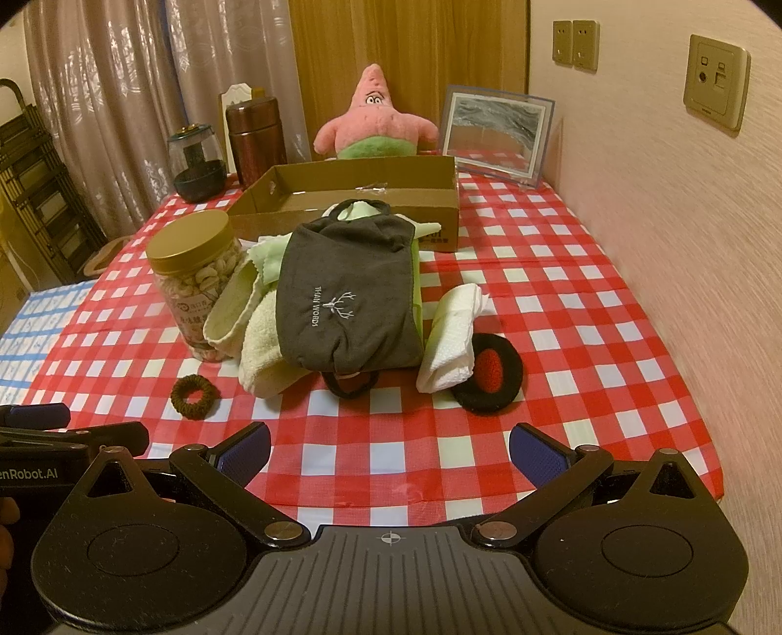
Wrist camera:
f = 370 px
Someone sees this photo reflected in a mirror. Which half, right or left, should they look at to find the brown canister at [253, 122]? right
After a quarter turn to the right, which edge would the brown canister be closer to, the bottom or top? top
